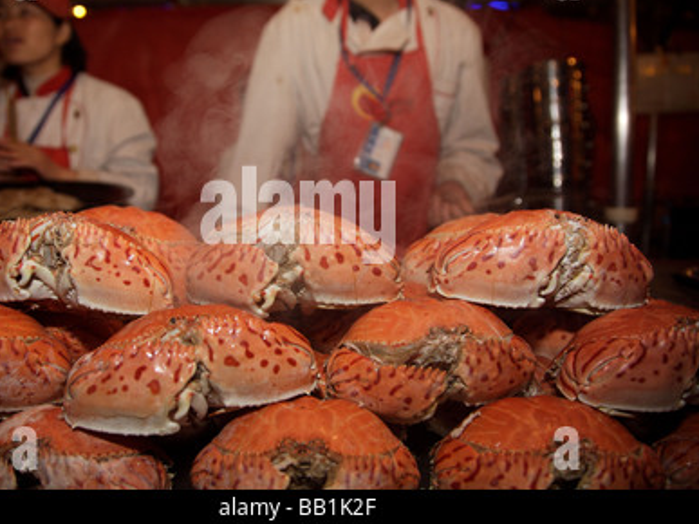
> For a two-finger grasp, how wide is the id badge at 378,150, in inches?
~2.9 in
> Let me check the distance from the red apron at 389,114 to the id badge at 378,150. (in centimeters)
~10.2 cm
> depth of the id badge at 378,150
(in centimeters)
~146.7 cm
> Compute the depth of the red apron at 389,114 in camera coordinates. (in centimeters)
~151.7 cm
